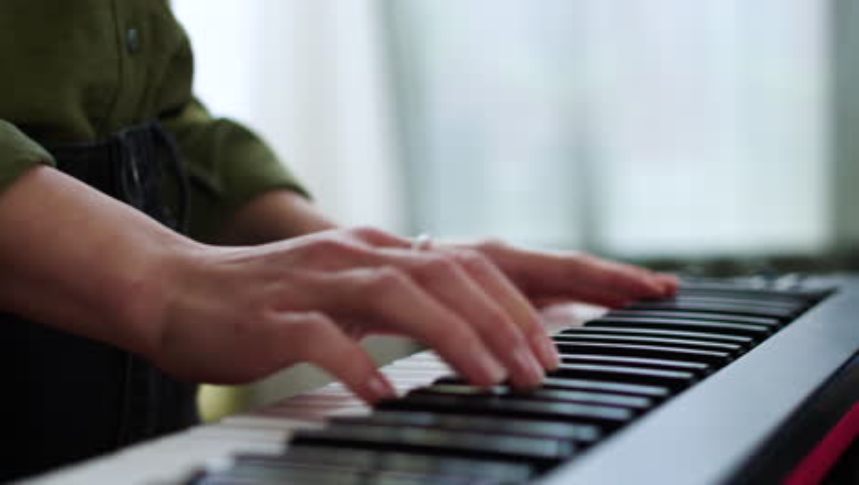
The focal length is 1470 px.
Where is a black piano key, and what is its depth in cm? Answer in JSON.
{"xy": [439, 441], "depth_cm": 44.7}
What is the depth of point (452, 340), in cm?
50.4
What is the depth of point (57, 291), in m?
0.530
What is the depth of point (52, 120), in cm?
66.4
